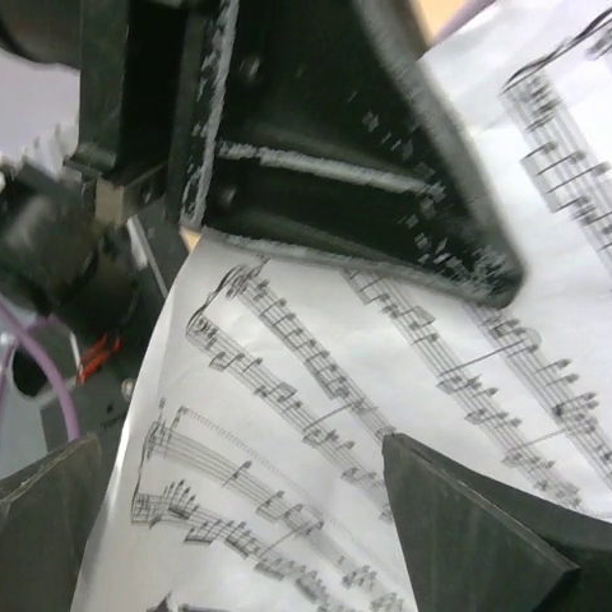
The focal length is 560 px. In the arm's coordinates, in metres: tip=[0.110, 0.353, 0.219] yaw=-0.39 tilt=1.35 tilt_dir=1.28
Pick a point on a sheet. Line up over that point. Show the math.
Sheet: pixel (594, 392)
Spot straight below the gripper: (384, 572)
Gap right in the image ≈ 0.091 m
Gap up in the image ≈ 0.012 m
Image right, in the arm's axes = (cos(yaw), sin(yaw)) = (cos(-0.39), sin(-0.39)) = (0.925, -0.380)
Image up, in the arm's axes = (-sin(yaw), cos(yaw)) = (0.380, 0.925)
Move = gap right × image right + gap up × image up = 0.091 × (0.925, -0.380) + 0.012 × (0.380, 0.925) = (0.089, -0.023) m
Goal = tip + move = (0.110, 0.353) + (0.089, -0.023) = (0.199, 0.330) m
Distance to move = √(0.089² + (-0.023)²) = 0.092 m
Lined up before moving (within 0.02 m)? 0.092 ≥ 0.02, so no
